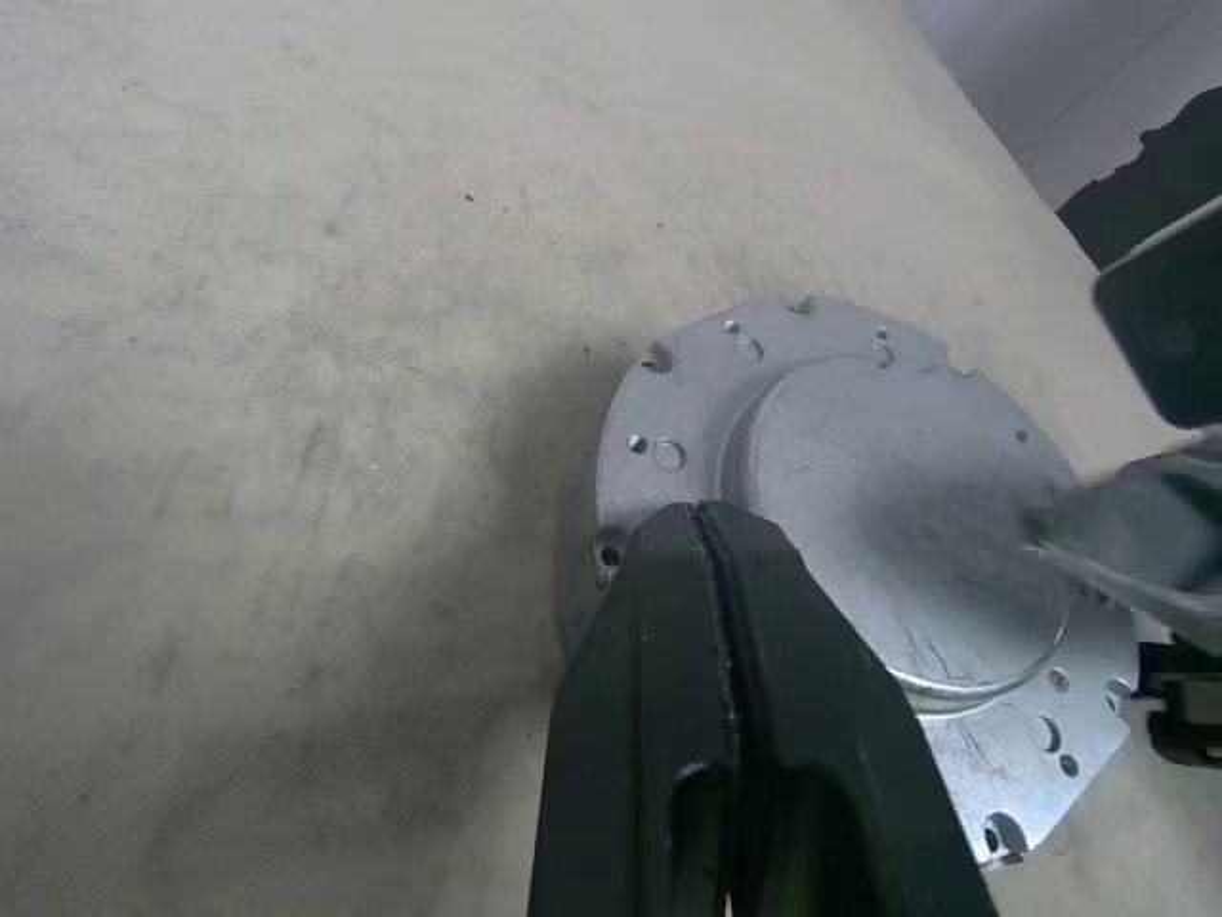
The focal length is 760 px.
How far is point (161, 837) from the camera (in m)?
0.070
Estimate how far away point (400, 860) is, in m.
0.080
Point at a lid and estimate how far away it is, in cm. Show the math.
Location: (860, 480)
Opposite edges: (605, 420), (1128, 689)
Size in pixels = √((1128 - 605)² + (689 - 420)²) = 588 px
Actual size ≈ 9.3 cm
Depth = focal length × actual size / size in pixels = 760 × 9.3 / 588 = 12.0 cm
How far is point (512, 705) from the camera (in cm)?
9.6
